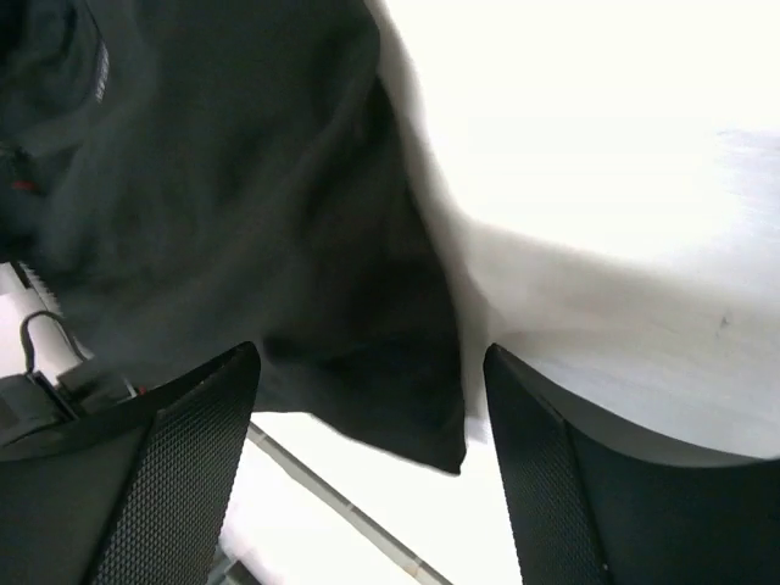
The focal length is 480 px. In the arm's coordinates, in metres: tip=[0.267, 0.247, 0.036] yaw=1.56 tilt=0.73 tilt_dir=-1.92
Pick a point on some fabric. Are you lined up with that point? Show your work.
Fabric: at (226, 204)
Where the gripper would land, going straight down: (406, 324)
Gap right in the picture ≈ -0.079 m
Gap up in the picture ≈ 0.022 m
Picture right, in the arm's axes = (cos(yaw), sin(yaw)) = (cos(1.56), sin(1.56)) = (0.011, 1.000)
Picture up, in the arm's axes = (-sin(yaw), cos(yaw)) = (-1.000, 0.011)
Move = gap right × picture right + gap up × picture up = -0.079 × (0.011, 1.000) + 0.022 × (-1.000, 0.011) = (-0.023, -0.079) m
New position = tip + move = (0.267, 0.247) + (-0.023, -0.079) = (0.244, 0.168) m
Length of the move = √((-0.023)² + (-0.079)²) = 0.082 m
Lined up (within 0.02 m)? 0.082 ≥ 0.02, so no
